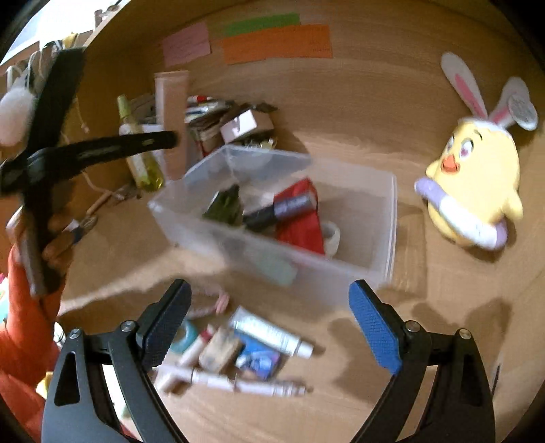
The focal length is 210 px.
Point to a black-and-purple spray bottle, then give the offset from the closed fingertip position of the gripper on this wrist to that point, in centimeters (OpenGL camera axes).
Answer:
(279, 209), offset (1.1, 5.5, -10.3)

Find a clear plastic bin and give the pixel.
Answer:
(388, 218)

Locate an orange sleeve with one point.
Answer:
(27,306)

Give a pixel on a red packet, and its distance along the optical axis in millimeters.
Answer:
(301, 225), 229 millimeters

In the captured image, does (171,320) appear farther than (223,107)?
No

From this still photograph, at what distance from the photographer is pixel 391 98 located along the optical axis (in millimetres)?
245

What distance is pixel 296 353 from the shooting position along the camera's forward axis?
160 millimetres

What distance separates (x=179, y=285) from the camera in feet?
0.322

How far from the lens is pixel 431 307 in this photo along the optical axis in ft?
0.539

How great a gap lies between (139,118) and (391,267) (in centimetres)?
51.3

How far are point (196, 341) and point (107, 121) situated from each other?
0.511m

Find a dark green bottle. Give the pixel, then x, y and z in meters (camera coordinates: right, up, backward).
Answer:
(225, 206), at (-0.056, 0.026, -0.265)

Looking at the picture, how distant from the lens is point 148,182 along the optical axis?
0.379m

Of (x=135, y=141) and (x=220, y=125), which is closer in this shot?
(x=135, y=141)

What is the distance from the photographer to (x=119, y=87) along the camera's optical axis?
33.1cm

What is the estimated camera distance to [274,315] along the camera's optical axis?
192 mm

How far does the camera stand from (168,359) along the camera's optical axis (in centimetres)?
15.8

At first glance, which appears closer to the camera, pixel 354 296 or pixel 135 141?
pixel 354 296

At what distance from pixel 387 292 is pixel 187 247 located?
0.812 feet

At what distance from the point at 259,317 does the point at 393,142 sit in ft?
1.105

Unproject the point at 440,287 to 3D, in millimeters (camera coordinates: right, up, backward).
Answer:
(201, -72, -178)

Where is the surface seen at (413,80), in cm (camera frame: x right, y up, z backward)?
(22.2, 22.4, -20.5)
